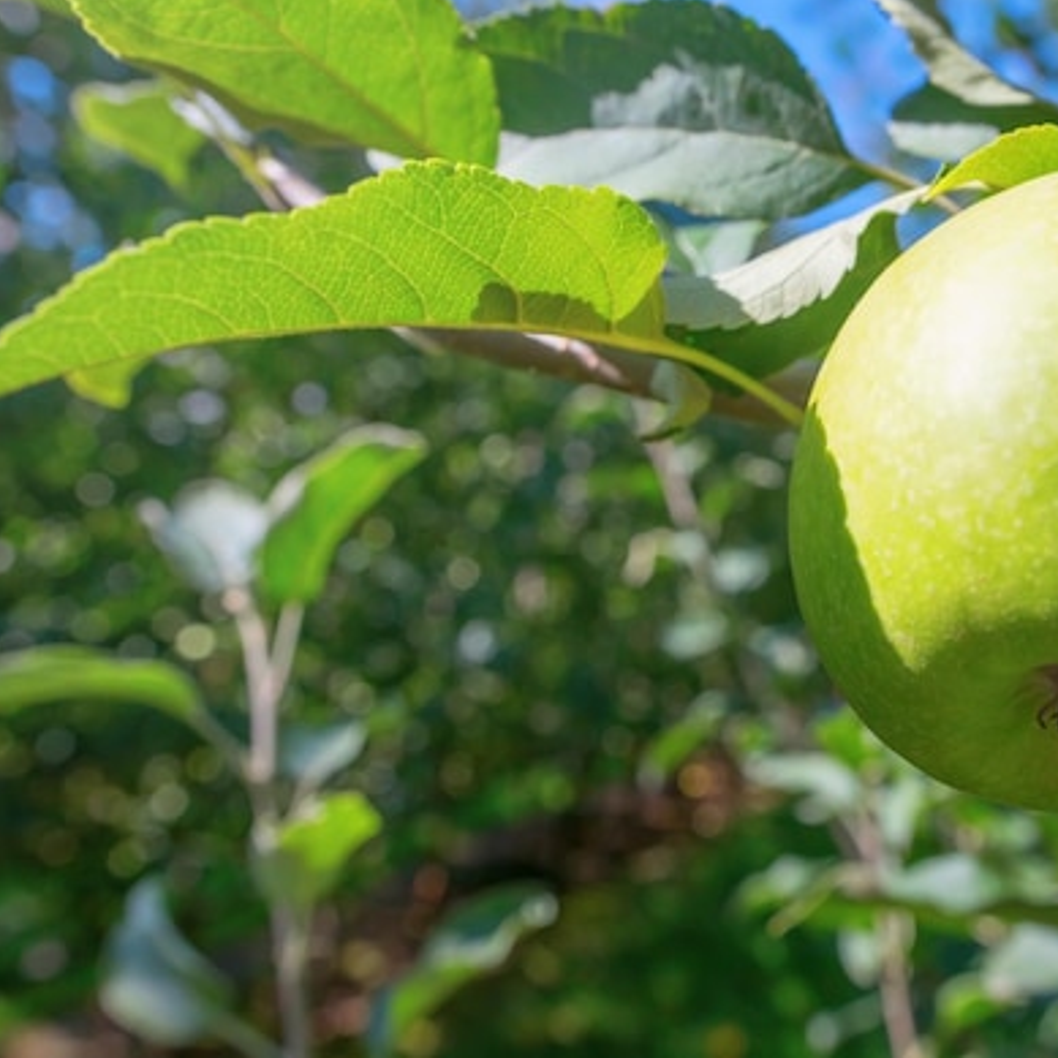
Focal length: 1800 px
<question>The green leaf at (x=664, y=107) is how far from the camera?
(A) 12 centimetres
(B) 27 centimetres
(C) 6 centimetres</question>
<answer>B</answer>
